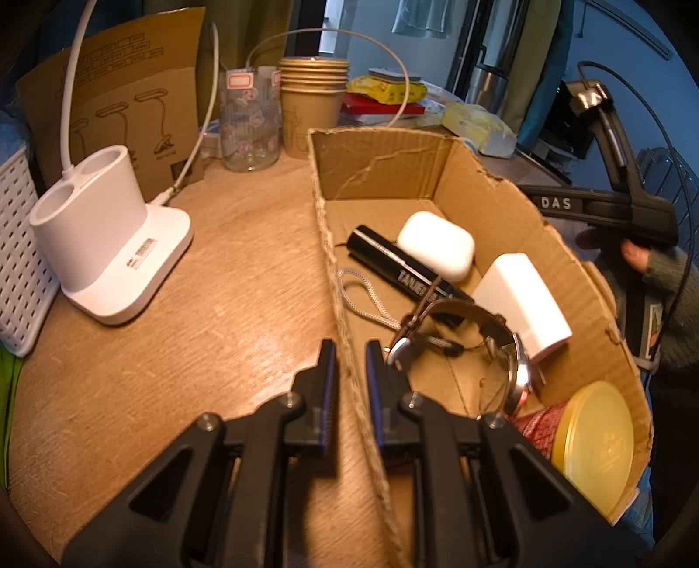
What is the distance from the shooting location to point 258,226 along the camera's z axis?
189 mm

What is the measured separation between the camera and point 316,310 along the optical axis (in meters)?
0.150

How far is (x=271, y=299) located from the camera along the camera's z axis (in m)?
0.151

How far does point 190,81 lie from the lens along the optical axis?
14.8cm

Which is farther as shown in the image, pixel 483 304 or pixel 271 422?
pixel 483 304

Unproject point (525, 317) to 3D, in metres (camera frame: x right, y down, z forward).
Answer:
(0.088, 0.018, 0.110)

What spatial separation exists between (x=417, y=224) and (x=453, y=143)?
0.090 meters

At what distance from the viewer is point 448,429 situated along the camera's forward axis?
0.063 metres

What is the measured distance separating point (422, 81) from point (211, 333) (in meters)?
0.642

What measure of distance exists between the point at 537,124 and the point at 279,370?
4.092ft

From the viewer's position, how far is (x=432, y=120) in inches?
16.54

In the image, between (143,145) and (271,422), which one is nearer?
(271,422)

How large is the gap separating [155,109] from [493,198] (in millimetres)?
275

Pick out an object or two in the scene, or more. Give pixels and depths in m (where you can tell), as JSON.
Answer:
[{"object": "black flashlight", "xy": [401, 271], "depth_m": 0.155}, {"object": "white earbud case", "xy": [437, 244], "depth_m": 0.164}, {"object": "white charger", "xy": [523, 302], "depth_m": 0.113}, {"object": "white basket", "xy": [17, 262]}, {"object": "wristwatch", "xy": [493, 341], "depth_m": 0.126}, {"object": "cardboard box", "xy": [380, 166], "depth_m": 0.201}]

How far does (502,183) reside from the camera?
15.1cm

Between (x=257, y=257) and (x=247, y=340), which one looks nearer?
(x=247, y=340)

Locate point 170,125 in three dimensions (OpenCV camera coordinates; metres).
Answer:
(-0.153, -0.136, 0.165)

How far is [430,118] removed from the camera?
16.58 inches
